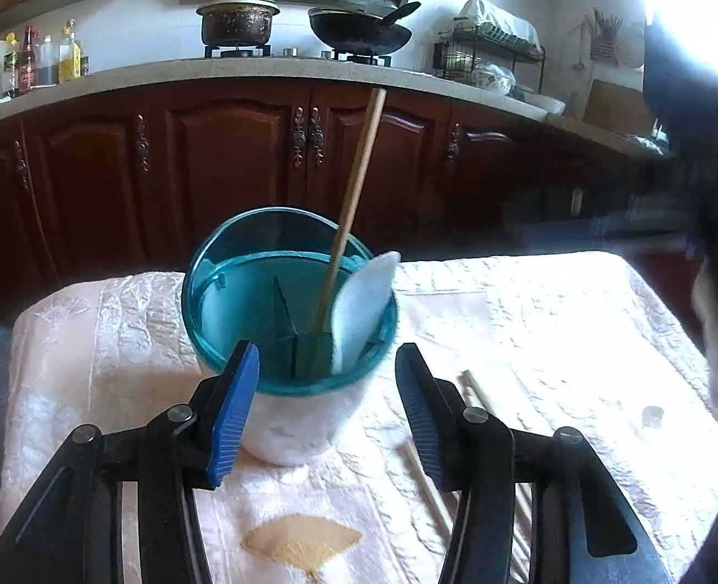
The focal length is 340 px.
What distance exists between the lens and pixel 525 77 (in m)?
1.251

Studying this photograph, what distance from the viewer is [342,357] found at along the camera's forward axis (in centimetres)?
16.6

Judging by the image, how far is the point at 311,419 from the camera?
164 mm

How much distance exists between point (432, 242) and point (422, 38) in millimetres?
923

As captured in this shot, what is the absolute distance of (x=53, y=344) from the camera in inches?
7.79

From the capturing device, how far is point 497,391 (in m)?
0.297

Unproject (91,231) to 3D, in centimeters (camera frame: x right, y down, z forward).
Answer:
(-74.0, -16.1, 71.5)

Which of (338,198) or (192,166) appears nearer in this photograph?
(192,166)

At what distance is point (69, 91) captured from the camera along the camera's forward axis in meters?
0.472

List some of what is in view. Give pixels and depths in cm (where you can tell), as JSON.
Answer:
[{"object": "white spoon", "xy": [363, 307], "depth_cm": 17.0}, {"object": "pot", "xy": [236, 25], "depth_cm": 66.8}, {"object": "wooden chopstick", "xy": [353, 197]}, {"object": "teal utensil holder", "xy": [220, 307], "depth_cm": 19.8}, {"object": "cloth-covered table", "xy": [576, 329], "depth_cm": 37.7}]

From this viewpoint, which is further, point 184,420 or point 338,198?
point 338,198

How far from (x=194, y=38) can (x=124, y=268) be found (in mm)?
910

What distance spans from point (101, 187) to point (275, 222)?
0.788 metres

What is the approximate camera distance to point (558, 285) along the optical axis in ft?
1.330

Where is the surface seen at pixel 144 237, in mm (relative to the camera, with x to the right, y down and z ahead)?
(-586, -144, 788)

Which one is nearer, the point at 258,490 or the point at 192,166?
the point at 258,490

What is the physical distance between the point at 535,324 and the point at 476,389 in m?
0.138

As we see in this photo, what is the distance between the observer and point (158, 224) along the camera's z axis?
0.781 m
